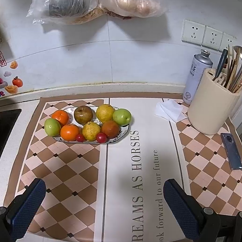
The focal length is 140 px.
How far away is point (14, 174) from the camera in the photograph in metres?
0.366

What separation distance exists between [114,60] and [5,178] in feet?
1.948

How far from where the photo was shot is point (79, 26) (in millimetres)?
407

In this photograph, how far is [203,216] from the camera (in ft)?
0.203

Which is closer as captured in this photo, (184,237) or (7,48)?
(184,237)

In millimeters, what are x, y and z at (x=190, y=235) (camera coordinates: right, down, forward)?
(46, 66, 60)

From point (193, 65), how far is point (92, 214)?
1.967ft

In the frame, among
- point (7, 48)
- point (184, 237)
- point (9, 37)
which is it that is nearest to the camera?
point (184, 237)

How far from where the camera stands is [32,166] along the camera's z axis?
0.394 metres

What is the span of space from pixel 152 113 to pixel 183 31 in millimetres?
346

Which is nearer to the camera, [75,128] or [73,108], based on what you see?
[75,128]

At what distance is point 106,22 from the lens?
404 millimetres

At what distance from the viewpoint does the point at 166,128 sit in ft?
1.646

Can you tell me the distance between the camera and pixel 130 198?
0.344 metres

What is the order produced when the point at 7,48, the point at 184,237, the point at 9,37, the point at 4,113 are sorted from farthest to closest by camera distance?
the point at 4,113 → the point at 7,48 → the point at 9,37 → the point at 184,237

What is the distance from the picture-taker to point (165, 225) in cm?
29.0

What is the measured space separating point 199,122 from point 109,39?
0.431 m

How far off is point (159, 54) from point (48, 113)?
50.7 cm

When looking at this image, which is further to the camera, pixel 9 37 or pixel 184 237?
pixel 9 37

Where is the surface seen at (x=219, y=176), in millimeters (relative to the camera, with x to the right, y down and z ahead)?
(336, 167, 375)

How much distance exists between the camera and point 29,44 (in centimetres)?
42.1

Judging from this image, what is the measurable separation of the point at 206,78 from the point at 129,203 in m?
0.436

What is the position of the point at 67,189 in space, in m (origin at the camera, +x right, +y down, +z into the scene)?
(-0.147, 0.192, 0.352)
